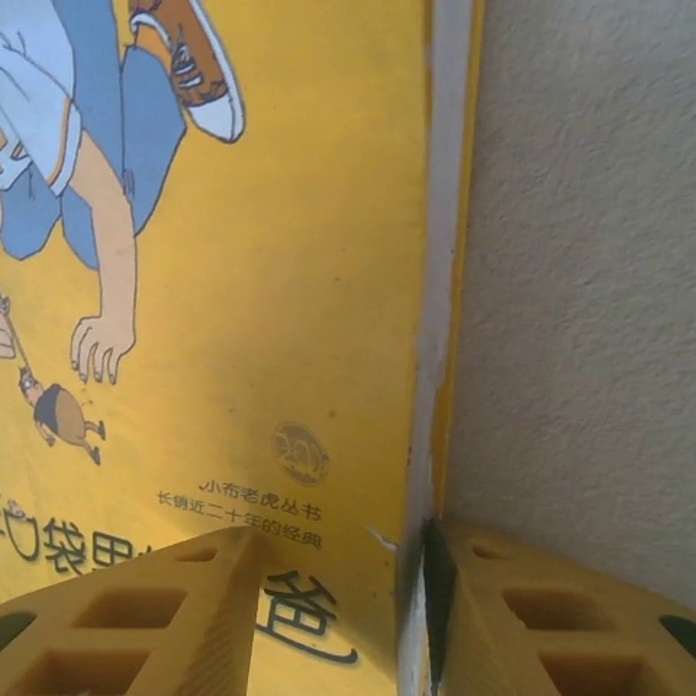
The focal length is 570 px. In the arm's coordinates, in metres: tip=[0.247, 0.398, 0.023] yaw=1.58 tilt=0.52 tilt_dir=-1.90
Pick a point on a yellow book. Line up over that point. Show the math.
Yellow book: pixel (176, 218)
Where the gripper would land: (353, 561)
Offset right in the image ≈ -0.027 m
Offset up in the image ≈ 0.055 m
Image right, in the arm's axes = (cos(yaw), sin(yaw)) = (cos(1.58), sin(1.58)) = (-0.009, 1.000)
Image up, in the arm's axes = (-sin(yaw), cos(yaw)) = (-1.000, -0.009)
Move = offset right × image right + offset up × image up = -0.027 × (-0.009, 1.000) + 0.055 × (-1.000, -0.009) = (-0.055, -0.027) m
Target = tip + move = (0.247, 0.398) + (-0.055, -0.027) = (0.192, 0.371) m
Length of the move = √((-0.055)² + (-0.027)²) = 0.061 m
Lined up before the move (within 0.02 m)? 0.061 ≥ 0.02, so no
